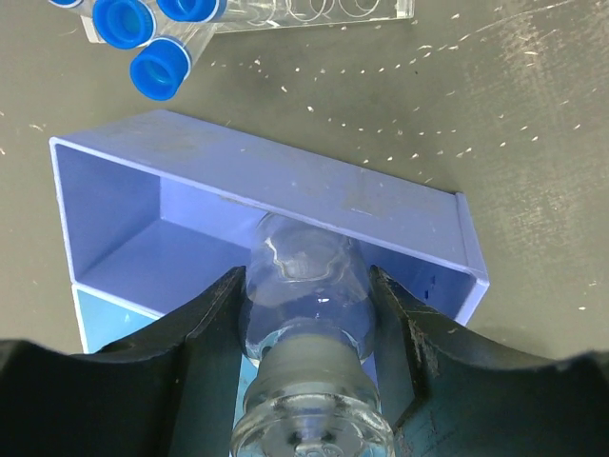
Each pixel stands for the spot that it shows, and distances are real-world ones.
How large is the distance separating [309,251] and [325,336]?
3.4 cm

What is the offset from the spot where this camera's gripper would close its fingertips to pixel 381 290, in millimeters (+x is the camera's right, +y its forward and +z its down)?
(22, -32, 0)

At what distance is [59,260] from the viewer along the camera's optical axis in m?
0.290

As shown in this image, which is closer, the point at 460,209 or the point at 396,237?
the point at 396,237

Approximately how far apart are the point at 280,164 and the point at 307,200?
0.110 feet

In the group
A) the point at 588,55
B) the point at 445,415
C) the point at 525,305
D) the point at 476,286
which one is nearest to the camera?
the point at 445,415

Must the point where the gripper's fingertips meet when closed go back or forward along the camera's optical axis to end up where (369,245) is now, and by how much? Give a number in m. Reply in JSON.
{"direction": "forward", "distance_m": 0.056}

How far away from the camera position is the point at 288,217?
0.430ft

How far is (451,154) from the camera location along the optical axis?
0.174 m

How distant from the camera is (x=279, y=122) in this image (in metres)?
0.188

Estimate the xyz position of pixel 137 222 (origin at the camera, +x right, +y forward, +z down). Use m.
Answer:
(-0.098, 0.212, -0.004)

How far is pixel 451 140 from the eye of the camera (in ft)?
0.560

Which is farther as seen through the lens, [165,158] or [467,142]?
[467,142]

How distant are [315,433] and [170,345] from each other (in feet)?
0.123

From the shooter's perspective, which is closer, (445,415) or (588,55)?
(445,415)

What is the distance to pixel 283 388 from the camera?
0.086 meters

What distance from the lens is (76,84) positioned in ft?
0.681

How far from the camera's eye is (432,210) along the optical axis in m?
0.157

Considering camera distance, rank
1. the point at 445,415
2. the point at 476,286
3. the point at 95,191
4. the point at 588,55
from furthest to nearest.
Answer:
1. the point at 95,191
2. the point at 588,55
3. the point at 476,286
4. the point at 445,415

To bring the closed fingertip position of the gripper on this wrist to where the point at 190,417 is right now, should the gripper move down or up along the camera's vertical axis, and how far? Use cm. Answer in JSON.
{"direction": "down", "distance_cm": 1.7}

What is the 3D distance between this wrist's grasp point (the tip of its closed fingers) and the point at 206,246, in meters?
0.097

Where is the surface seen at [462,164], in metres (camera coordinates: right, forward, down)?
(0.072, 0.174, -0.031)

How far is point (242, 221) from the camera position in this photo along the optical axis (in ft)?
0.729

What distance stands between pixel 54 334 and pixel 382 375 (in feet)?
1.158

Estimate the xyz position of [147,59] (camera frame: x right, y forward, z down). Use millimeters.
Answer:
(-42, 95, -44)

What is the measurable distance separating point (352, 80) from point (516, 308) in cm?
15.1

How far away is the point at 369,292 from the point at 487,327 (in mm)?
127
